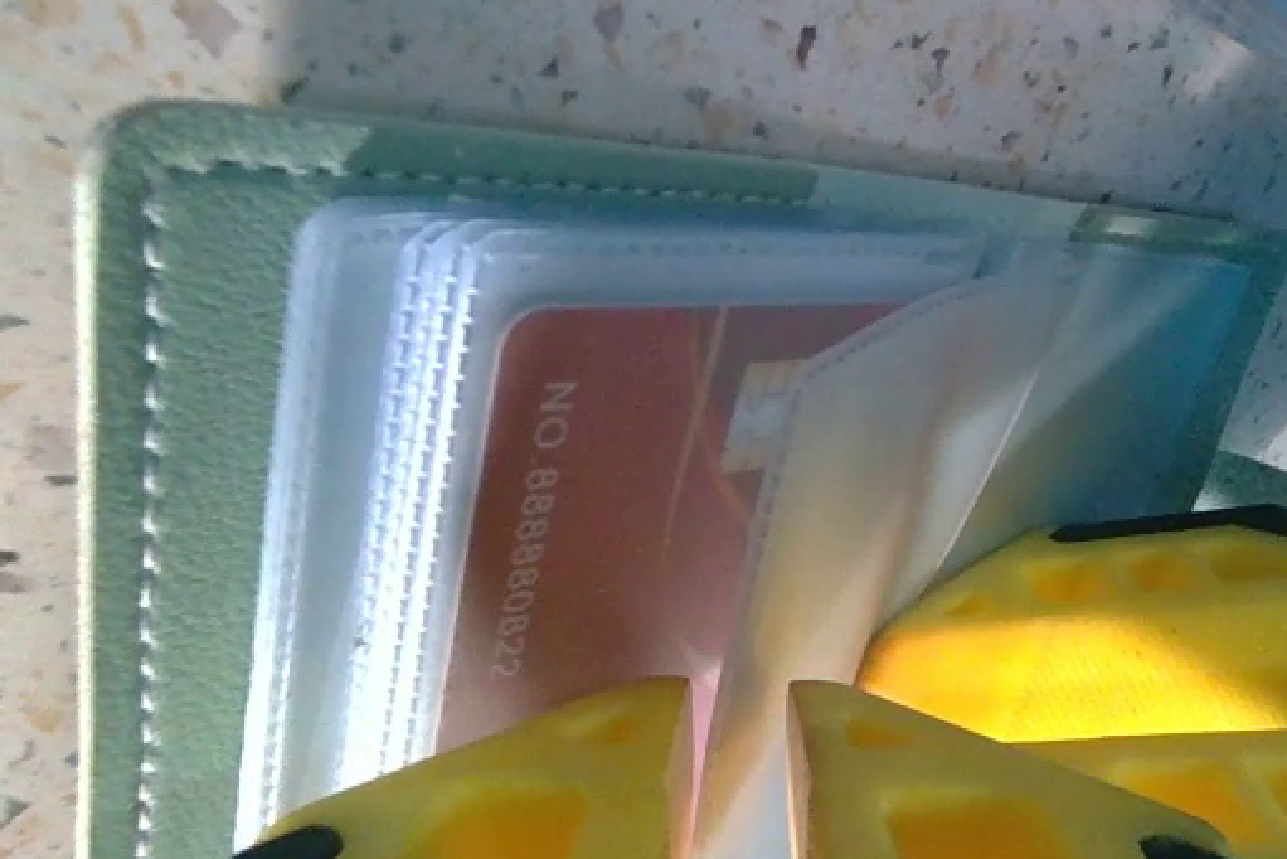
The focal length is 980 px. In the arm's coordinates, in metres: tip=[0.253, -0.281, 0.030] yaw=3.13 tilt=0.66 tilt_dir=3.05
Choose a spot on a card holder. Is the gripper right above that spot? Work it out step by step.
Card holder: at (185, 527)
Going straight down, the gripper lands at: (684, 674)
Gap right in the image ≈ -0.037 m
Gap up in the image ≈ 0.032 m
Image right, in the arm's axes = (cos(yaw), sin(yaw)) = (cos(3.13), sin(3.13)) = (-1.000, 0.012)
Image up, in the arm's axes = (-sin(yaw), cos(yaw)) = (-0.012, -1.000)
Move = gap right · image right + gap up · image up = -0.037 · (-1.000, 0.012) + 0.032 · (-0.012, -1.000) = (0.037, -0.032) m
Goal = tip + move = (0.253, -0.281) + (0.037, -0.032) = (0.290, -0.313) m
Distance to move = √(0.037² + (-0.032)²) = 0.049 m
Lined up (within 0.02 m)? 0.049 ≥ 0.02, so no
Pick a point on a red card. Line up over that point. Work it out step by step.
Red card: at (613, 527)
Going straight down, the gripper lands at: (684, 674)
Gap right in the image ≈ -0.005 m
Gap up in the image ≈ 0.020 m
Image right, in the arm's axes = (cos(yaw), sin(yaw)) = (cos(3.13), sin(3.13)) = (-1.000, 0.012)
Image up, in the arm's axes = (-sin(yaw), cos(yaw)) = (-0.012, -1.000)
Move = gap right · image right + gap up · image up = -0.005 · (-1.000, 0.012) + 0.020 · (-0.012, -1.000) = (0.005, -0.020) m
Goal = tip + move = (0.253, -0.281) + (0.005, -0.020) = (0.258, -0.301) m
Distance to move = √(0.005² + (-0.020)²) = 0.021 m
Lined up before moving (within 0.02 m)? 0.021 ≥ 0.02, so no
